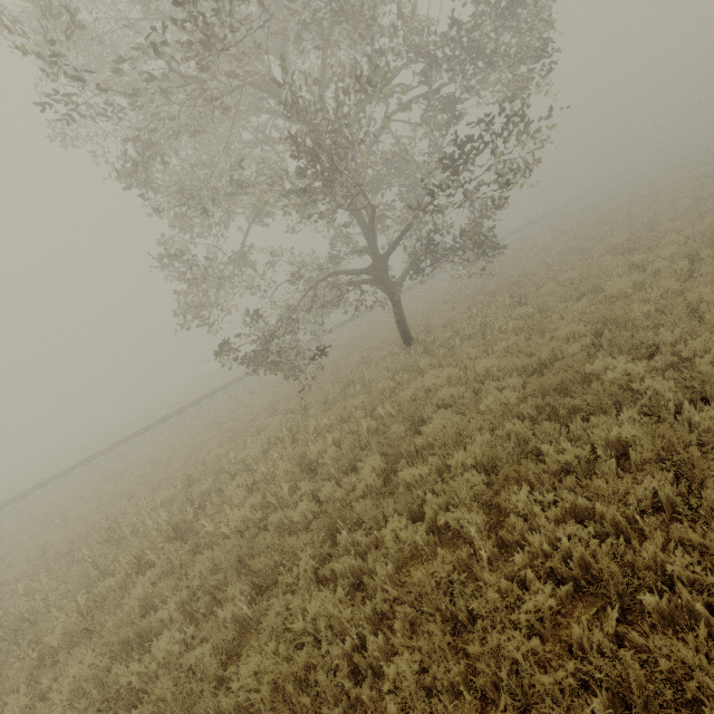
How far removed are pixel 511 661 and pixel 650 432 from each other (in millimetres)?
3111

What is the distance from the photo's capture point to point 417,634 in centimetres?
383

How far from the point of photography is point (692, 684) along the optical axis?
2.33 m

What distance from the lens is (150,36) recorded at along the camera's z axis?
5.32 metres

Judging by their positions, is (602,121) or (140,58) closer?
(140,58)

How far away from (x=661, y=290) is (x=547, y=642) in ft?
26.5

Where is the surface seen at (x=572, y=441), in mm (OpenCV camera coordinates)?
(3085, 1204, 5102)

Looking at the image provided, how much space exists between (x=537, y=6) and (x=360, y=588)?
13949 mm

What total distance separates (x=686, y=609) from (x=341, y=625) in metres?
3.14

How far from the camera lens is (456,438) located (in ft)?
20.6

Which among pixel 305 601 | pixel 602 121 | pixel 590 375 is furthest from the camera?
pixel 602 121

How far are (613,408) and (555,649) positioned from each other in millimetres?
3484

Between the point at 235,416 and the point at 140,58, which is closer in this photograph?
the point at 140,58

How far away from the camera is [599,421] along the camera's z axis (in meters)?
5.22

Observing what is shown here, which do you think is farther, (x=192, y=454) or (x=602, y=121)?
(x=602, y=121)

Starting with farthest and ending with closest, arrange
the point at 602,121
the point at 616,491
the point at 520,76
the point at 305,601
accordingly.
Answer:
the point at 602,121, the point at 520,76, the point at 305,601, the point at 616,491

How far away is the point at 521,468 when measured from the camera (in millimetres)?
4781

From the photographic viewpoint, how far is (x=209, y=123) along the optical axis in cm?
1097

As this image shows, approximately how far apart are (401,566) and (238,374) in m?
29.6

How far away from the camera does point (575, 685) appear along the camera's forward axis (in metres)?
2.66

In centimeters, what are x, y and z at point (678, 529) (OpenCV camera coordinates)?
(328, 176, 364)

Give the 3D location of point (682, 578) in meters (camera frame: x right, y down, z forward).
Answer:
(2.80, 1.91, 3.07)

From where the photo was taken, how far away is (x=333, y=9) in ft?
26.7
